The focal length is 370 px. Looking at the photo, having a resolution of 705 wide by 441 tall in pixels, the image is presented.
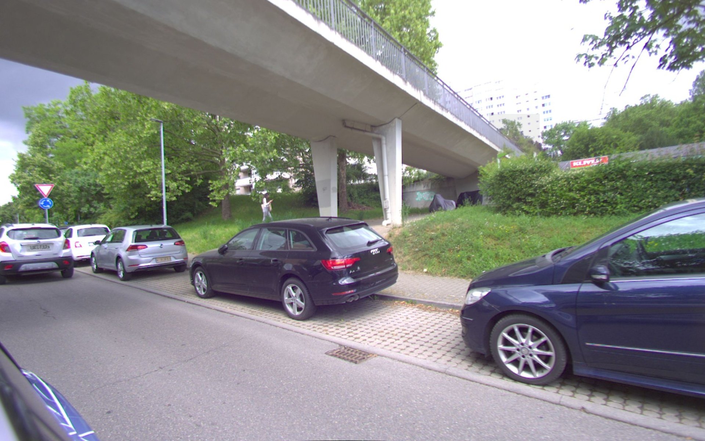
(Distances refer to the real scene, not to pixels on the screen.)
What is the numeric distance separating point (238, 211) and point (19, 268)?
68.7 feet

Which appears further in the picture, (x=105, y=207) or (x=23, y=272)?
(x=105, y=207)

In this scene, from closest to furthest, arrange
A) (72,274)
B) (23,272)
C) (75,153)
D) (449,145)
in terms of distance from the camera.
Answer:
1. (23,272)
2. (72,274)
3. (449,145)
4. (75,153)

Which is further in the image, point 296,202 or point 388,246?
point 296,202

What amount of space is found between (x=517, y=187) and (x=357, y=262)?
241 inches

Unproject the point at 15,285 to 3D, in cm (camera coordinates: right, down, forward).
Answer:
(-894, 173, 987)

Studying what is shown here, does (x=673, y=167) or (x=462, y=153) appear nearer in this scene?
(x=673, y=167)

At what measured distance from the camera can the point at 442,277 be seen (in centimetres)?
773

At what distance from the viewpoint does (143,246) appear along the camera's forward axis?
995cm

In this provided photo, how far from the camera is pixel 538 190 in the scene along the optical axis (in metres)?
9.01

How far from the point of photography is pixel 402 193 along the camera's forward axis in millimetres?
13606

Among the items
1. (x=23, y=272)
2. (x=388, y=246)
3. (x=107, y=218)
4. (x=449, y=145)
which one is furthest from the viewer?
(x=107, y=218)

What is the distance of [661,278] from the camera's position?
2.63 m

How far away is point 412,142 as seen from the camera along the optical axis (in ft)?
55.9

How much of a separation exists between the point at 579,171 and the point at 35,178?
27.2 metres

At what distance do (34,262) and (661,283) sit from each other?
41.7 feet

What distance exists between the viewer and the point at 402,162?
13648mm

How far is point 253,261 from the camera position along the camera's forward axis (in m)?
5.97

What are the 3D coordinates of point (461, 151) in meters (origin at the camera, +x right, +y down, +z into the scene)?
(6.26, -3.59, 20.00)

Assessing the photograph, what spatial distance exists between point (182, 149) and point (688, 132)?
3818 inches

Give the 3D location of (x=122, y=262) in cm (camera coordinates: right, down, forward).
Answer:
(-604, 112, 984)

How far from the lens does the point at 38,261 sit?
9.74m

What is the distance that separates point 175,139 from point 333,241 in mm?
28819
